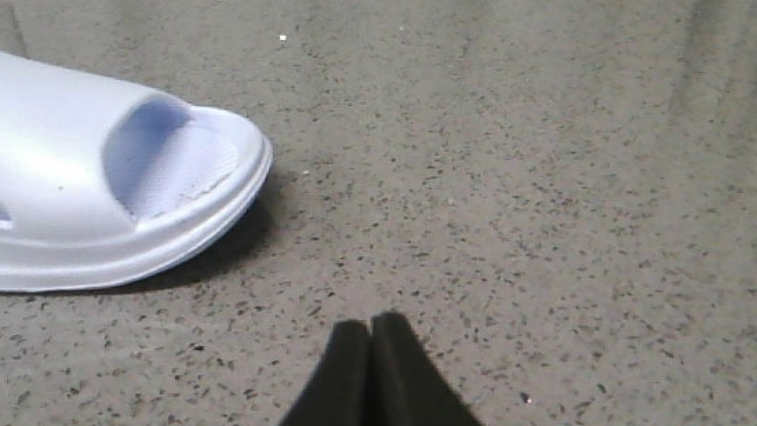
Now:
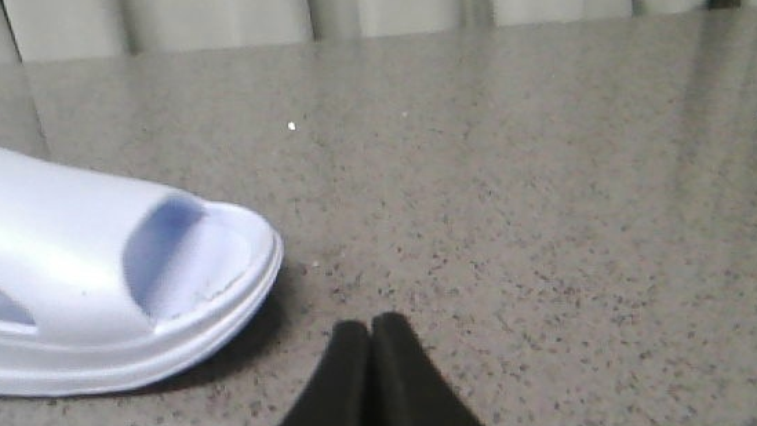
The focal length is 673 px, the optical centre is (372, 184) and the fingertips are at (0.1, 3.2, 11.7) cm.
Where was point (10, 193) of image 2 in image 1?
out of view
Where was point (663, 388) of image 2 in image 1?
[661, 296]
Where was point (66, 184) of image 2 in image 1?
[42, 78]
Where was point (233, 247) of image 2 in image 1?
[220, 149]
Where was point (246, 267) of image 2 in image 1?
[233, 168]
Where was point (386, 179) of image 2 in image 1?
[381, 92]
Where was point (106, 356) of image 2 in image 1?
[86, 253]
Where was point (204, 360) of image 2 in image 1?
[189, 260]
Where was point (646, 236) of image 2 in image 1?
[648, 151]
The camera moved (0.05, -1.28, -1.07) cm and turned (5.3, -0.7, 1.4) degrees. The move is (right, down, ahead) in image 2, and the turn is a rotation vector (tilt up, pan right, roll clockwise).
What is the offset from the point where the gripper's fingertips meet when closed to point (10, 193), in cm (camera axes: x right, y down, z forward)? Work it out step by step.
In image 1: out of view, so can't triangulate
Depth ≈ 24.2 cm
Right of the camera = (x − centre x) × depth / focal length = (10 − 372) × 24.2 / 673 = -13.0 cm
Down from the camera = (y − centre y) × depth / focal length = (193 − 184) × 24.2 / 673 = 0.3 cm
Offset = (right, down, depth) − fingertips = (-13.0, 0.3, 24.2) − (0.1, 3.2, 11.7) = (-13.1, -2.9, 12.5) cm
Is that point where the fingertips would close? no
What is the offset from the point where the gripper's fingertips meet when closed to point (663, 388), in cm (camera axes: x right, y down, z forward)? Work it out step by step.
In image 1: (661, 296)
Lens distortion: small
Corrected for the turn = (661, 296) rotated by (-5.3, 0.7, -1.4) degrees = (680, 355)
Shift in y = 355 − 388 = -33 px
Pixels from centre = 355 − 184 = 171 px
Depth = (focal length × move down − pixels from centre × move ahead) / shift = (673 × (-1.28) − 171 × (-1.07)) / (-33) = (-861.44 − (-182.97)) / (-33) = -678.47 / (-33) = 20.6 cm
Right of the camera = (x − centre x) × depth / focal length = (663 − 372) × 20.6 / 673 = 8.9 cm
Down from the camera = (y − centre y) × depth / focal length = (388 − 184) × 20.6 / 673 = 6.2 cm
Offset = (right, down, depth) − fingertips = (8.9, 6.2, 20.6) − (0.1, 3.2, 11.7) = (8.8, 3.0, 8.9) cm
Is that point where the fingertips would close? no
